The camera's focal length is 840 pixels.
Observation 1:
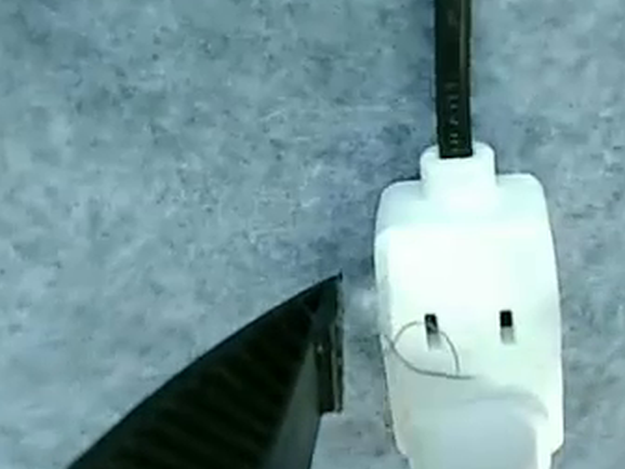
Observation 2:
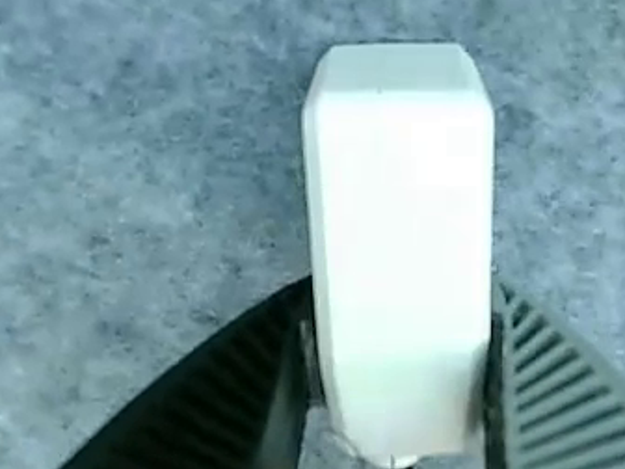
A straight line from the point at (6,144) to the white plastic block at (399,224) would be 2.5 in long.
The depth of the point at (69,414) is 6.1 in.
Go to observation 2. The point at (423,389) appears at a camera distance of 4.4 in.
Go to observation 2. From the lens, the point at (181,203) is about 5.1 in away.
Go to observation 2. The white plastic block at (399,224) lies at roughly 4.0 in from the camera.
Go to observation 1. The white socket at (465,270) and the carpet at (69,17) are 2.8 in apart.
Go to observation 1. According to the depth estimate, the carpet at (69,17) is 5.1 in from the camera.
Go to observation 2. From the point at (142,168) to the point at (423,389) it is 2.1 in.
